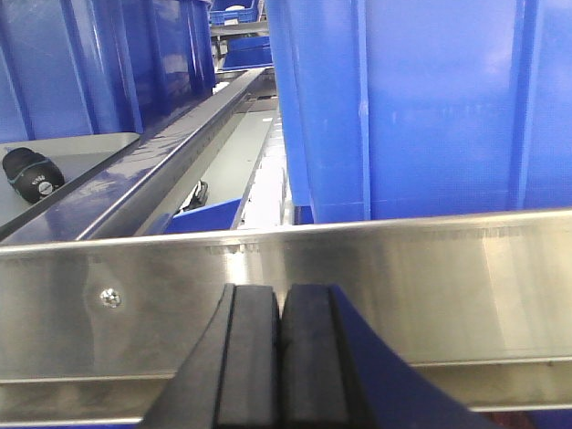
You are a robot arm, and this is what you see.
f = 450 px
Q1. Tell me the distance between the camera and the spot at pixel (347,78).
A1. Roughly 0.200 m from the viewpoint.

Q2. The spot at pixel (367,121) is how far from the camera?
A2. The spot at pixel (367,121) sits about 0.207 m away.

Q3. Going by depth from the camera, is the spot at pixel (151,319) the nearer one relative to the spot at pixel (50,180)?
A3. Yes

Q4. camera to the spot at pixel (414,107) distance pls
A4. Close to 0.203 m.

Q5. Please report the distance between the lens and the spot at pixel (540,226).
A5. Approximately 0.192 m.

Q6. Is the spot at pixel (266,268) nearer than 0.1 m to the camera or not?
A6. No

